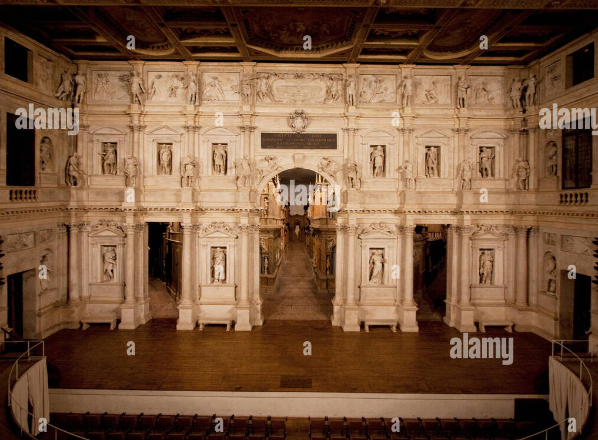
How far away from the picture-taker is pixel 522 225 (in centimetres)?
1490

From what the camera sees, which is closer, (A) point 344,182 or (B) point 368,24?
(B) point 368,24

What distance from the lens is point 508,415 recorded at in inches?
394

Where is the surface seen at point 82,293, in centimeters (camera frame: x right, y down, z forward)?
(-887, 301, 1560)

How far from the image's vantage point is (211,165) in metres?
15.8

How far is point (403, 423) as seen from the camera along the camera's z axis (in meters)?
9.46

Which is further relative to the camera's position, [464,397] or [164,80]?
[164,80]

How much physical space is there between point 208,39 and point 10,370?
1172 cm

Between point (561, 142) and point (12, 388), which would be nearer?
point (12, 388)

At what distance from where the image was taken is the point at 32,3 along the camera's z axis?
1096 centimetres

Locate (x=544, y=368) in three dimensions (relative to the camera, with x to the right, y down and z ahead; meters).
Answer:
(7.57, 4.58, 11.37)

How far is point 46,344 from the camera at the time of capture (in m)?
13.6

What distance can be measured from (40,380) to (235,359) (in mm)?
5219

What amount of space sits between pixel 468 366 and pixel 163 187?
13.1 metres

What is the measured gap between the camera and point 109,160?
51.6ft

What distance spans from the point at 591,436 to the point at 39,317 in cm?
1653

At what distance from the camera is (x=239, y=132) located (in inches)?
612

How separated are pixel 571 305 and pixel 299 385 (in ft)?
34.3

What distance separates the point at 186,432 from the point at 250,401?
193 centimetres

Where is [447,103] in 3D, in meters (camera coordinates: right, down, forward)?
(6.17, -4.83, 15.48)

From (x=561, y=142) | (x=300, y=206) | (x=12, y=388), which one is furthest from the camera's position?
(x=300, y=206)

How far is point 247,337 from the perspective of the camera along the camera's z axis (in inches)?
565

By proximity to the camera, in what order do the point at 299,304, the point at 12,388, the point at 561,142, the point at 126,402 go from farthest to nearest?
the point at 299,304, the point at 561,142, the point at 126,402, the point at 12,388
